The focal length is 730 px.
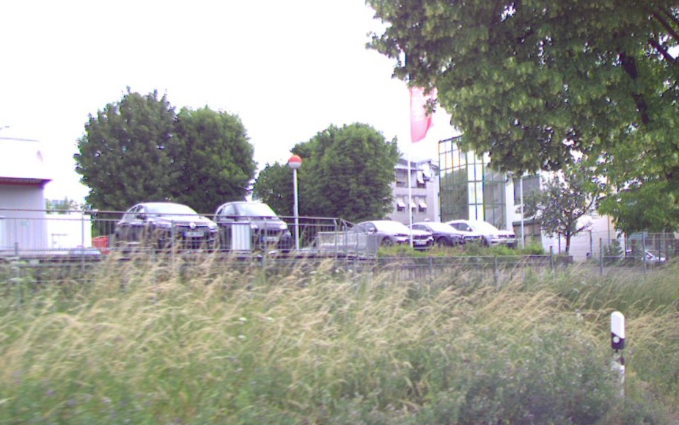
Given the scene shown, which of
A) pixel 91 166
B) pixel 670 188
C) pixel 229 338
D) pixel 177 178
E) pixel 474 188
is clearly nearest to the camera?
pixel 229 338

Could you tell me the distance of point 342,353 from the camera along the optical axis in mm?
5517

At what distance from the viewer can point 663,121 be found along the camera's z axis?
9046 mm

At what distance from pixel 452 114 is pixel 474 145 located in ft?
1.56

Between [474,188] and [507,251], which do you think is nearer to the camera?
[507,251]

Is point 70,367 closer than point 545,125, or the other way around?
point 70,367

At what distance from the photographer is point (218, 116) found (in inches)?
2372

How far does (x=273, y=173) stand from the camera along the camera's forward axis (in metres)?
64.7

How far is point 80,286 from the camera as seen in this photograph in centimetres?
795

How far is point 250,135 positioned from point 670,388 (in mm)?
59101

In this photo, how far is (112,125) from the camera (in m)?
58.0

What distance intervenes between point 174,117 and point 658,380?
57485 millimetres

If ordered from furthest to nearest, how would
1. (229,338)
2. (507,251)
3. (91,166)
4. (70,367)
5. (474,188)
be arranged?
(474,188)
(91,166)
(507,251)
(229,338)
(70,367)

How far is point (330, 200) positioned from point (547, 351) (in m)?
46.6

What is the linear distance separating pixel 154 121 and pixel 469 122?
52.5 m

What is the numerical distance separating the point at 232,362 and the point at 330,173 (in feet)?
160

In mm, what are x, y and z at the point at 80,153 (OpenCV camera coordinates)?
(-19274, -4191, 57945)

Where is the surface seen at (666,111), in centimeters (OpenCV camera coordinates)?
(400, -120, 862)

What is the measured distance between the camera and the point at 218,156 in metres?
59.7

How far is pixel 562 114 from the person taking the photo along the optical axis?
352 inches

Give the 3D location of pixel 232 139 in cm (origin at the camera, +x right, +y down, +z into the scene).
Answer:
(-866, -577, 6220)

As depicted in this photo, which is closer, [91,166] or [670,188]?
[670,188]

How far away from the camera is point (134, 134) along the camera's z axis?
57.8m
